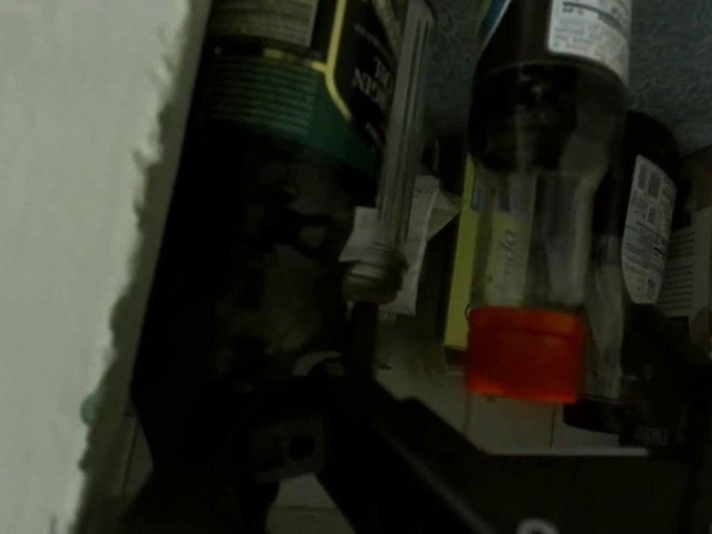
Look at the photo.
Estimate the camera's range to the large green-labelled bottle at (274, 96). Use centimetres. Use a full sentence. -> From the lens, the large green-labelled bottle at (274, 96) is about 13.9 cm away.
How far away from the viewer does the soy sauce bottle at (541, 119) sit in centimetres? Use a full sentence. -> The depth of the soy sauce bottle at (541, 119) is 14.3 cm.
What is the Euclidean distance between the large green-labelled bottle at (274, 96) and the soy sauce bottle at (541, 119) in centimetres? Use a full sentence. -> The distance of the large green-labelled bottle at (274, 96) from the soy sauce bottle at (541, 119) is about 7.0 cm.
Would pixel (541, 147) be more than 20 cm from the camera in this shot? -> no
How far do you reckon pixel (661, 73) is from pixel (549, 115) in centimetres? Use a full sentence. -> The direct distance between pixel (661, 73) and pixel (549, 115) works out to 16.9 cm.
